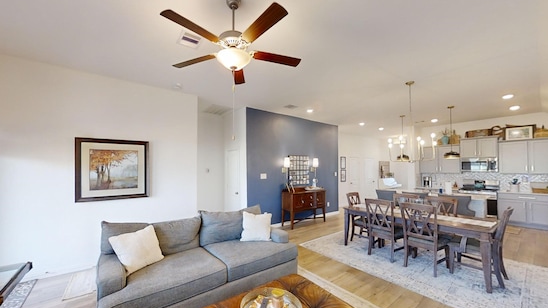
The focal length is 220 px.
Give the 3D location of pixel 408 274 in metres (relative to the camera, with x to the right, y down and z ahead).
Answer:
(1.79, 1.64, 3.09)

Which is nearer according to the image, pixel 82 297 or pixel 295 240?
pixel 82 297

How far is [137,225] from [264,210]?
322 centimetres

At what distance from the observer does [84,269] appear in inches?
115

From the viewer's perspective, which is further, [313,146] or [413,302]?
[313,146]

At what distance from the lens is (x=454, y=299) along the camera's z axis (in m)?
2.54

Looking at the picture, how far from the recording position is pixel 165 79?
3441mm

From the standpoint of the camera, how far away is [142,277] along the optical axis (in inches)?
74.0

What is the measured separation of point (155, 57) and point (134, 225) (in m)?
2.08

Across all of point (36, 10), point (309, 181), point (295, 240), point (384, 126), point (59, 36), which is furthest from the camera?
point (384, 126)

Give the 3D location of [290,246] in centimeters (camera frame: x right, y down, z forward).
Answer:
(20, 120, 284)

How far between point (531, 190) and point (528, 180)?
1.66 ft

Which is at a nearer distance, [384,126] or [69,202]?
[69,202]

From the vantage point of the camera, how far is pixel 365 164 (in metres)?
9.27

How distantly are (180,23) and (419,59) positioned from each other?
9.56 ft

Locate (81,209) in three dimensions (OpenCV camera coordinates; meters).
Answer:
(-2.83, 0.82, 2.99)

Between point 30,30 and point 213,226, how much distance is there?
2888mm

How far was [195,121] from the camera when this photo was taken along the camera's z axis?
4198 millimetres

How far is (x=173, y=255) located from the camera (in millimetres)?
2395

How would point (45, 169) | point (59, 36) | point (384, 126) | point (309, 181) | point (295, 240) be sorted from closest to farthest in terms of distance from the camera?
point (59, 36) → point (45, 169) → point (295, 240) → point (309, 181) → point (384, 126)

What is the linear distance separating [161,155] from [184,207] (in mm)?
1046

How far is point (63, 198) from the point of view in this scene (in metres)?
2.87

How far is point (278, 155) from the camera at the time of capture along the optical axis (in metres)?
5.68
